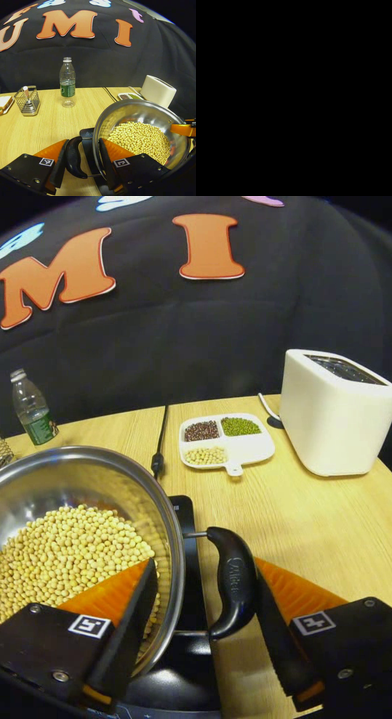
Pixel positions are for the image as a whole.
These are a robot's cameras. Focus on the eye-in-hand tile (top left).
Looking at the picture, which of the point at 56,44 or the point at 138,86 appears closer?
the point at 56,44

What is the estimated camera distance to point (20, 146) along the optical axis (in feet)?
0.487

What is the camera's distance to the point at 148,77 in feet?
1.758

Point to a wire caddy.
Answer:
(28, 100)

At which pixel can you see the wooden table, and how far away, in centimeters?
[19, 131], 20.2 centimeters

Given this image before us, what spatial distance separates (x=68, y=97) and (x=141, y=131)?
0.305 meters

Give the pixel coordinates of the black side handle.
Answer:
(73, 156)

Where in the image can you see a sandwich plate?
[0,104]

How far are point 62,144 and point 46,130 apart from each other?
190mm

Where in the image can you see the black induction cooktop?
(87, 135)

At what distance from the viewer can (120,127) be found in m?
0.226

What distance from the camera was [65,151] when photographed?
93 millimetres

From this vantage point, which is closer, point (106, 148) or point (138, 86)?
point (106, 148)

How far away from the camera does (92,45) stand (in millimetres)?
448

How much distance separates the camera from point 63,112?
0.355 m

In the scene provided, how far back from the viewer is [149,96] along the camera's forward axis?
53.3 cm

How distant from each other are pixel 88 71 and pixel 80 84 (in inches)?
5.09

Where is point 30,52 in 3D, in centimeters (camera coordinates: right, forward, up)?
(-40.7, 35.5, 34.3)

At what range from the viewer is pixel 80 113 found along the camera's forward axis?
37.2 cm

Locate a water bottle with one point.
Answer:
(67,81)

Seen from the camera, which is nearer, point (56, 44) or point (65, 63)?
point (65, 63)

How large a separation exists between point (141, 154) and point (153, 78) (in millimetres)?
579

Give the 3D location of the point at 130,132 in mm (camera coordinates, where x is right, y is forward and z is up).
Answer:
(90, 208, -105)
